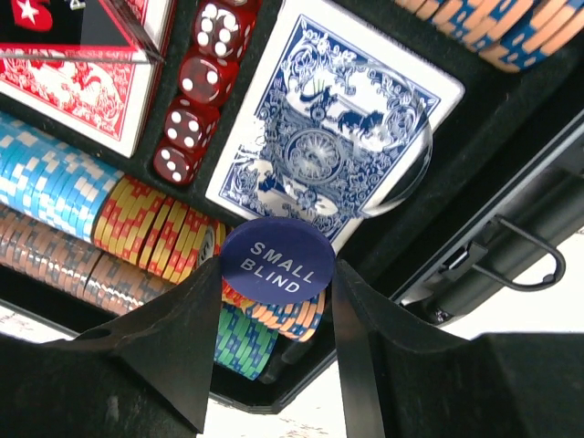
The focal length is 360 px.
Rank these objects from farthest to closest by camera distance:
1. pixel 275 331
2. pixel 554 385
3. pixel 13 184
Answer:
pixel 275 331
pixel 13 184
pixel 554 385

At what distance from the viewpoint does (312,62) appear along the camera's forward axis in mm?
119

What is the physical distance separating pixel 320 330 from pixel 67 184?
13.3 cm

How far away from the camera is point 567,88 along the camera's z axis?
97 mm

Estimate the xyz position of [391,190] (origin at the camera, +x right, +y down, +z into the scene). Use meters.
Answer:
(0.037, -0.013, 0.137)

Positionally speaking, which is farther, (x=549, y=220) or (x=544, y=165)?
(x=549, y=220)

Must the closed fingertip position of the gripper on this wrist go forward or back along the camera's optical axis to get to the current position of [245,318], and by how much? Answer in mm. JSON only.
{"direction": "forward", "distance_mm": 44}

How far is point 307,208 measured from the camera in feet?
0.495

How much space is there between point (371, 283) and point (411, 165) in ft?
0.172

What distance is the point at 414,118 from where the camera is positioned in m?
0.120

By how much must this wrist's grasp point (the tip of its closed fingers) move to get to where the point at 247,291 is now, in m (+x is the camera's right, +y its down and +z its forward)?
(-0.014, 0.010, 0.004)

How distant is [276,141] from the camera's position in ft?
0.439

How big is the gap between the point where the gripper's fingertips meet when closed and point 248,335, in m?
0.061

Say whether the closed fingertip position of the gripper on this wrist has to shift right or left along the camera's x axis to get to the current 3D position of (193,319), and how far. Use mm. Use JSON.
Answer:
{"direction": "left", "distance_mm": 21}

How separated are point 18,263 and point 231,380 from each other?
13.0 centimetres

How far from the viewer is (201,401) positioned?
0.105 m

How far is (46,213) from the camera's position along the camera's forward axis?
0.506 ft

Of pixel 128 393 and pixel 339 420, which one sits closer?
pixel 128 393

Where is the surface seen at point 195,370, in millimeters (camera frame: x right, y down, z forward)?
(-27, 41, 99)

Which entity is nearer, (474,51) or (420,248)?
(474,51)

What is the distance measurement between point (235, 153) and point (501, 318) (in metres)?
0.175

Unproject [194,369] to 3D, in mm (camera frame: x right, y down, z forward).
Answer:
(-27, 40, 98)

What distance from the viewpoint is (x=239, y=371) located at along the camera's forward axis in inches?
7.80

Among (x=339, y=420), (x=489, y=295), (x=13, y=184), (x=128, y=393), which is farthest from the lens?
(x=339, y=420)

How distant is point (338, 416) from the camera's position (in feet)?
0.973

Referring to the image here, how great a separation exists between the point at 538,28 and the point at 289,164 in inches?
3.31

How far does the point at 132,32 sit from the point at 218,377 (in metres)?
0.182
